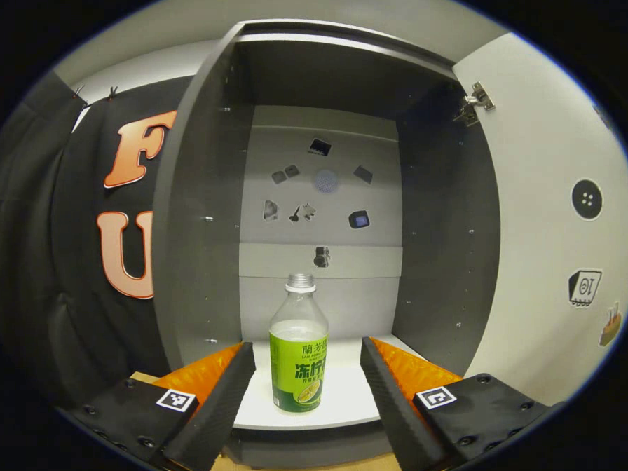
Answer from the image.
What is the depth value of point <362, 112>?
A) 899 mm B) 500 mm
B) 500 mm
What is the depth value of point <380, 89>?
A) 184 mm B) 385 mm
B) 385 mm
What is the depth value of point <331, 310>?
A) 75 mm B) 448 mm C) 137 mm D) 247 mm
B) 448 mm
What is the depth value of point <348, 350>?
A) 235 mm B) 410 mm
B) 410 mm
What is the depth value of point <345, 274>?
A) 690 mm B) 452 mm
B) 452 mm
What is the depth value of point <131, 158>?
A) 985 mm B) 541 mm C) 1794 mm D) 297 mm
B) 541 mm
